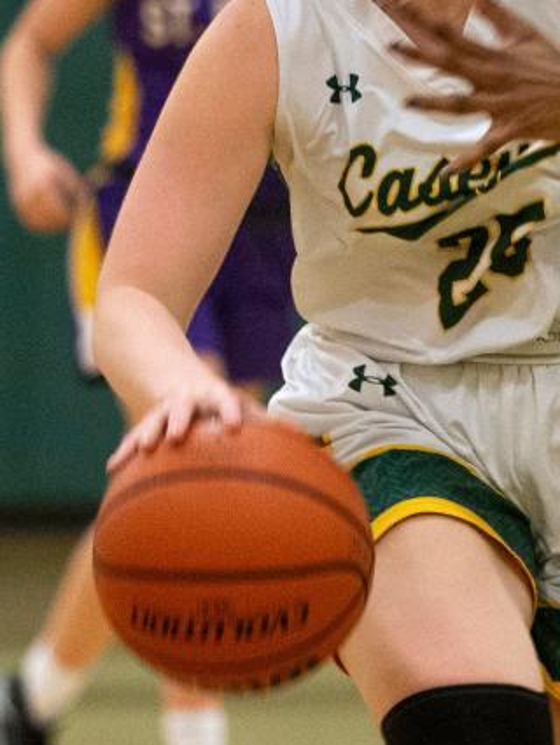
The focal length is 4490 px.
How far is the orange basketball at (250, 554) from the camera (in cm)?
465.9
